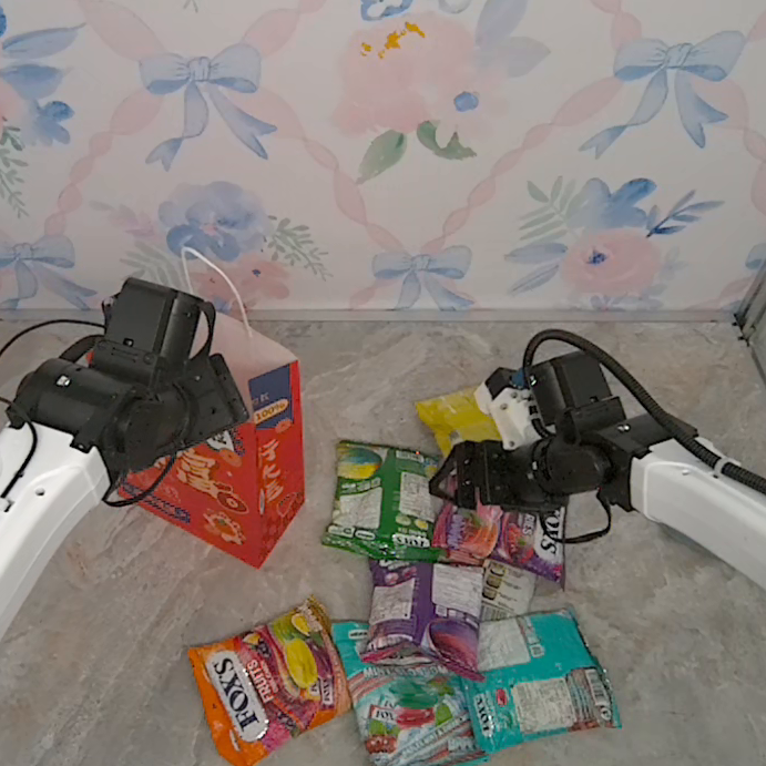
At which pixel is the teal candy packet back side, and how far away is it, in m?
(542, 674), 0.864 m
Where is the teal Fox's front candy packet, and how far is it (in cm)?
(411, 715), 82.9 cm
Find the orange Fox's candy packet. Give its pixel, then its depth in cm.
(258, 688), 85.2 cm
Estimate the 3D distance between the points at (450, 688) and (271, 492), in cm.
28.8
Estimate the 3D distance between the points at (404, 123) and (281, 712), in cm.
70.6
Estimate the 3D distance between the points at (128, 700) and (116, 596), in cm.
12.3
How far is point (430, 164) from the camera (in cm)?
107.4
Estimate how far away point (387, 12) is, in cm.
93.0
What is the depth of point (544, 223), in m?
1.151
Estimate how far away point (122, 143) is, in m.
1.055
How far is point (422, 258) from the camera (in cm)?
119.9
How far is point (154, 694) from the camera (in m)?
0.881
